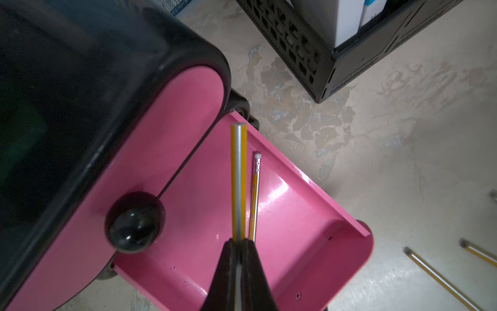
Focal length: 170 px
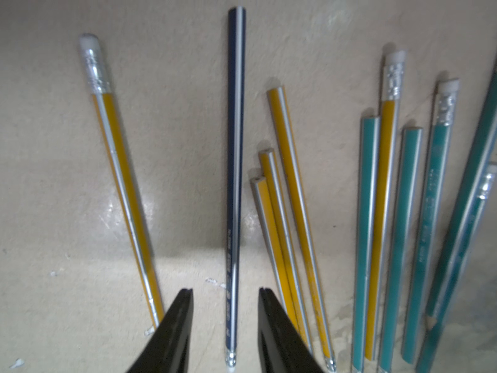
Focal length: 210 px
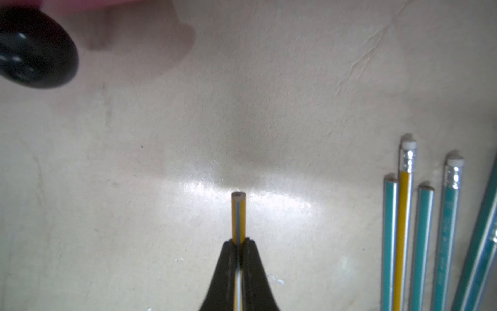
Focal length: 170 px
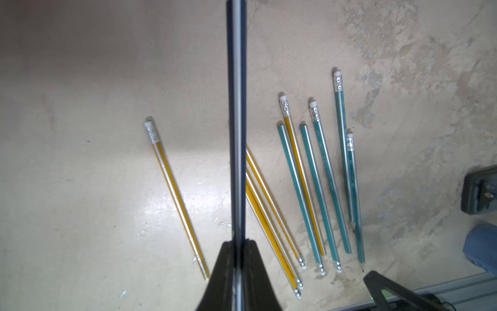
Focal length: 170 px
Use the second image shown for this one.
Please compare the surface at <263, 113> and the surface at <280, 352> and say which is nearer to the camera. the surface at <280, 352>
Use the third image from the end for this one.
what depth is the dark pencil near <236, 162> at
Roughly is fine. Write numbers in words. nine centimetres
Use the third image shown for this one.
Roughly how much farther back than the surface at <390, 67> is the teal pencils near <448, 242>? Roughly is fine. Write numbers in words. two centimetres
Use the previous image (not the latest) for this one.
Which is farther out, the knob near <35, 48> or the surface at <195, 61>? the surface at <195, 61>
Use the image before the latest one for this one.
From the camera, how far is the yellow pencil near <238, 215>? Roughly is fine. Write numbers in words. eight centimetres
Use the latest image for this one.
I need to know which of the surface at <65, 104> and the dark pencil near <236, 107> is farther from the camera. the surface at <65, 104>
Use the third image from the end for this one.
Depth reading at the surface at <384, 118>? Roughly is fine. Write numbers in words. ten centimetres
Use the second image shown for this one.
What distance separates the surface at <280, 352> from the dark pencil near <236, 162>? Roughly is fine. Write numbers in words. seven centimetres
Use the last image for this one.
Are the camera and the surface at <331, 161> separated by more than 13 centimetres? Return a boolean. true
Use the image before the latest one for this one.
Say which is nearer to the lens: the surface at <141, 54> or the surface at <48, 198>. the surface at <141, 54>
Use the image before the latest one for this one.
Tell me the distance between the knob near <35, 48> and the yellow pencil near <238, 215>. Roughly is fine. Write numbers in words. eleven centimetres
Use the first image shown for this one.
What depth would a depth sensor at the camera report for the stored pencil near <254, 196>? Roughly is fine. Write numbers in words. seventeen centimetres
